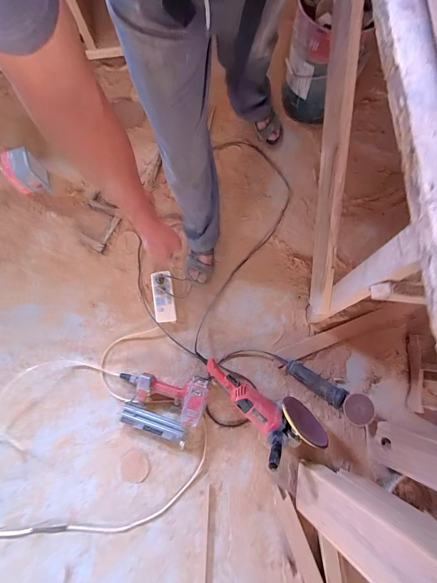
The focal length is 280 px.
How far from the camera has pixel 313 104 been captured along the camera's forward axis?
1136 millimetres

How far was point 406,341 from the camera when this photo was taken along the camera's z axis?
1.048 metres

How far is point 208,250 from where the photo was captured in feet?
3.333

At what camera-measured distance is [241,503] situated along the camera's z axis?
0.911 meters

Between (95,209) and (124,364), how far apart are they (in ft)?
2.146

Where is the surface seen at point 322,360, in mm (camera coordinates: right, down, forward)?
(381, 252, 1012)

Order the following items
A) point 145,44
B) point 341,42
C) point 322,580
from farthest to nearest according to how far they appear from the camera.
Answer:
point 322,580 > point 341,42 > point 145,44

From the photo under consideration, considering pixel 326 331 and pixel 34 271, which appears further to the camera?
pixel 34 271

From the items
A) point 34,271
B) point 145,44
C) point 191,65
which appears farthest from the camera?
point 34,271

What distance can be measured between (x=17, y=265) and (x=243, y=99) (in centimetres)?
109.3

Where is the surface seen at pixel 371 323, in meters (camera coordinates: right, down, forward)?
(0.575, 0.119, 1.038)

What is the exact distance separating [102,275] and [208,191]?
575 mm

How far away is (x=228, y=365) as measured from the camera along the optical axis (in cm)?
101.2

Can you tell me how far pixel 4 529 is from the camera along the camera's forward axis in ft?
2.966

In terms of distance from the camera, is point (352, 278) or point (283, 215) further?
point (283, 215)

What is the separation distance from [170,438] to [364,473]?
66.3cm

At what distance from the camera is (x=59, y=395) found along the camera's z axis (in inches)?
40.24

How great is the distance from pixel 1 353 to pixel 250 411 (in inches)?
37.21

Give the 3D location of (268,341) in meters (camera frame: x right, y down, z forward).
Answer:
(0.188, 0.188, 1.042)

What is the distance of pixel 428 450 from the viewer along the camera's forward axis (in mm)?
808

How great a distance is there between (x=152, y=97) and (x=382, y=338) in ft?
3.447

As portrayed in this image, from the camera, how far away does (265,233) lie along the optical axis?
1.118 m
